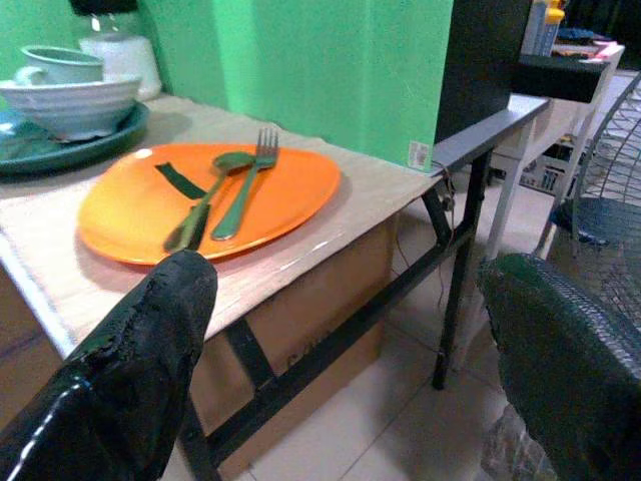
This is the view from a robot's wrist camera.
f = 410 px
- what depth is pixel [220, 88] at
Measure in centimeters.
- It's roughly 59.8cm from the lens.
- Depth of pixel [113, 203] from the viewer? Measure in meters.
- Around 0.358m.
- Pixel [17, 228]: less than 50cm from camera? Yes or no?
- Yes
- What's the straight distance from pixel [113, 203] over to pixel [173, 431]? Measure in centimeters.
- About 33.2cm.
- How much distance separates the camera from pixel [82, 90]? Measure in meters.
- Roughly 0.425m from the viewpoint.
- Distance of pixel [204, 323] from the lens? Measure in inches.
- It's 3.7in away.
